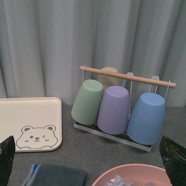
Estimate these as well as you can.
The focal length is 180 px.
> Determine whether the cup rack seen at (114, 137) is within 20 inches of the end-effector fingertips. Answer yes or no.
yes
> how far ahead of the gripper tips is the pink dish seen at (103, 182) along its axis
It's 4.3 inches.
> Along the gripper frame's vertical axis, how far is the pink dish seen at (103, 182) from where the gripper points?
You need 7.6 inches down.
> What's the sideways correction so the jaws line up with the pink dish seen at (103, 182)?
My estimate is 1.9 inches right.
